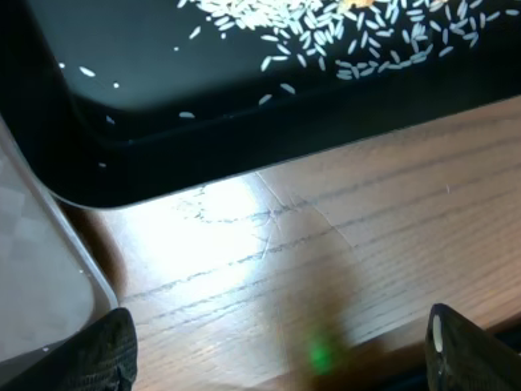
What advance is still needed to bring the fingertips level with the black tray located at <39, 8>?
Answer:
Around 102 mm forward.
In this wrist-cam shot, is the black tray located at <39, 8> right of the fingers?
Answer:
no
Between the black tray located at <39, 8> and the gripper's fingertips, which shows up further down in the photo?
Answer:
In the photo, the gripper's fingertips appear further down.
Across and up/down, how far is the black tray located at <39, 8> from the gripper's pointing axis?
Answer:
Move 89 mm left and 65 mm up.
